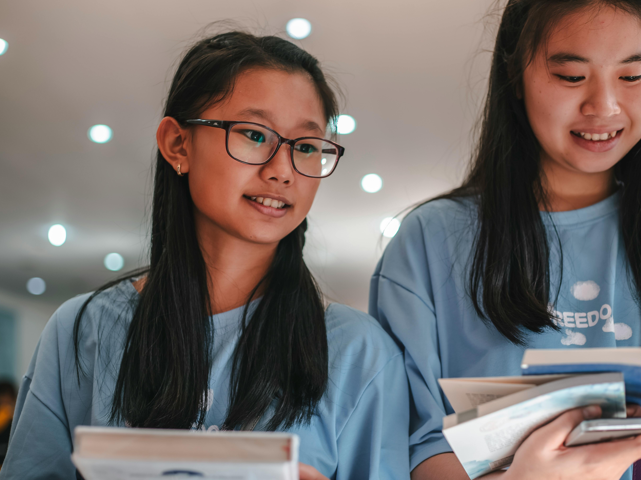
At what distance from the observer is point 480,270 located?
1.22 metres

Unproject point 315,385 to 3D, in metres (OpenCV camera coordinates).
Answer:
(-0.01, 0.28, 1.12)

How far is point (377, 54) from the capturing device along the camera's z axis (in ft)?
6.87

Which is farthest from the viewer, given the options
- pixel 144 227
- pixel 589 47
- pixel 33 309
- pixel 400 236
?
pixel 33 309

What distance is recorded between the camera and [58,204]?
2.72 meters

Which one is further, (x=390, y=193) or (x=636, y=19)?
(x=390, y=193)

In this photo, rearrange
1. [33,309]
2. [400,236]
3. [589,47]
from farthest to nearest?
[33,309], [400,236], [589,47]

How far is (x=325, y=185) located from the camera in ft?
7.93

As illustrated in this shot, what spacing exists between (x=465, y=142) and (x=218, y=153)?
139 centimetres

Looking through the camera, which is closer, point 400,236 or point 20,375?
point 400,236

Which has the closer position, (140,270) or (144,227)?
(140,270)

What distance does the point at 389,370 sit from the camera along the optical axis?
119cm

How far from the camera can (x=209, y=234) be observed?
4.26 ft

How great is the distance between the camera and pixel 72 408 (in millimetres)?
1167

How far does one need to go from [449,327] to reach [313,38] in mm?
1267

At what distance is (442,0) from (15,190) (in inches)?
77.9

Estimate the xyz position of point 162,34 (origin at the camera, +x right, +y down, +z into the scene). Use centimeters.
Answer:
(-56, -72, 205)

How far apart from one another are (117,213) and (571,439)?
239 cm

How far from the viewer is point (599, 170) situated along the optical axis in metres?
1.17

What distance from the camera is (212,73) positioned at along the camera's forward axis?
123 centimetres

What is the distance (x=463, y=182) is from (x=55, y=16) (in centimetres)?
151

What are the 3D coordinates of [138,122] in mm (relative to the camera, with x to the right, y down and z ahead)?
(-723, -469, 2321)

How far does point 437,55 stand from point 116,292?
1.40 meters
